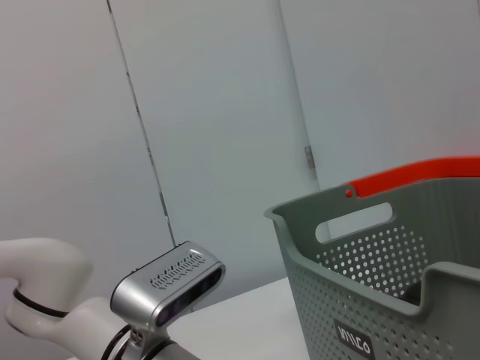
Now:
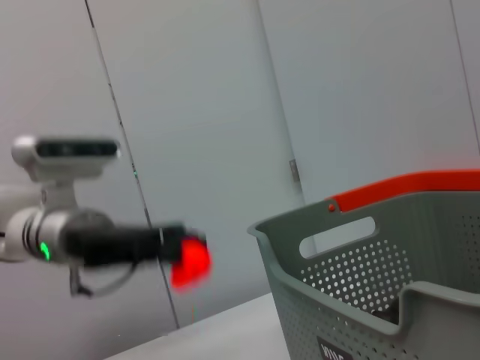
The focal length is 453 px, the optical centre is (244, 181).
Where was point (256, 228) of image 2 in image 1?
[273, 211]
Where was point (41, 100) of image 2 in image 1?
[59, 84]
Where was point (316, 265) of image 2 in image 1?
[331, 250]
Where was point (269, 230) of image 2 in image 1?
[285, 214]
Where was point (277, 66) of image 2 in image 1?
[294, 51]
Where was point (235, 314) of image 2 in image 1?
[249, 298]
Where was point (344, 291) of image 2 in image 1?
[360, 276]
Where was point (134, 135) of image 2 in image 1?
[150, 119]
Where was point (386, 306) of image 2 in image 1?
[402, 292]
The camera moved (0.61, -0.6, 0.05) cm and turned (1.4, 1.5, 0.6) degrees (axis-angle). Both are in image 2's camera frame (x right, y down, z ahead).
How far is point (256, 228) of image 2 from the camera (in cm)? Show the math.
In image 1: (273, 211)
Lens distortion: small
Corrected for the turn = (273, 211) rotated by (-1.4, -1.5, -0.6) degrees = (262, 222)
Parallax in x = 262 - 256 = 6 px, too small to triangulate
Estimated depth ≈ 51.7 cm
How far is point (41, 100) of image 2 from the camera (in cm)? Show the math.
In image 1: (59, 84)
Lens distortion: small
Corrected for the turn = (59, 84) rotated by (-1.4, -1.5, -0.6) degrees = (45, 97)
Parallax in x = 45 - 41 = 4 px, too small to triangulate
Estimated depth ≈ 78.3 cm
